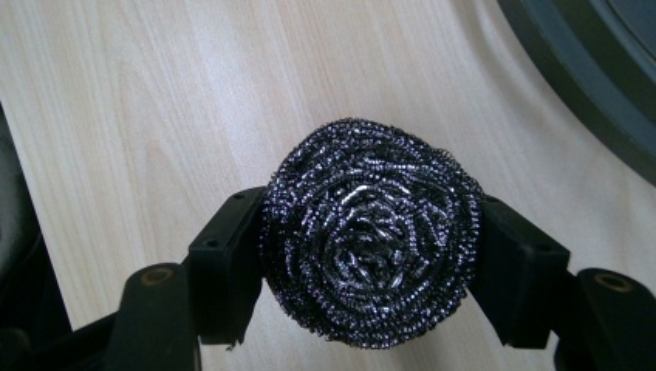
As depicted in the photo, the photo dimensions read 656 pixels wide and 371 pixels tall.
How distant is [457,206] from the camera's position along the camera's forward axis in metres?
0.066

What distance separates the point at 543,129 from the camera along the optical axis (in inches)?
5.42

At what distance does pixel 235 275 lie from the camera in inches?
2.71

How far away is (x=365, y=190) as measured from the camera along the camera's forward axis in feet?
0.207

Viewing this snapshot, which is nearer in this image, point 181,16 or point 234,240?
point 234,240

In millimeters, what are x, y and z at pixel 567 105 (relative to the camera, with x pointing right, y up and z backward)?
(98, 32, -136)

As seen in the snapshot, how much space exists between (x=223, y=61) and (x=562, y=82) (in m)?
0.142

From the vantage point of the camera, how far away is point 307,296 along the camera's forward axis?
6.9cm

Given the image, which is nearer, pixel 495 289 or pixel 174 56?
pixel 495 289

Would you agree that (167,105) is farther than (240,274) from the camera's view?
Yes

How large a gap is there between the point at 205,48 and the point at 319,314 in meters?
0.135

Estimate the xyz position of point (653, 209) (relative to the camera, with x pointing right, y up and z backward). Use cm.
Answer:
(13.0, -1.0, -13.3)

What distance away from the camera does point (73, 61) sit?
0.531 feet

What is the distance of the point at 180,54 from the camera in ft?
0.511

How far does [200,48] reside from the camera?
0.155 m

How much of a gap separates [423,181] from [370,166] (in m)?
0.010

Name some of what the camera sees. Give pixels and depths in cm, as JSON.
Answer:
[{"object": "steel scourer", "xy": [369, 240], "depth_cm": 6.3}]

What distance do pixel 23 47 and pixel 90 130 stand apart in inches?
2.12
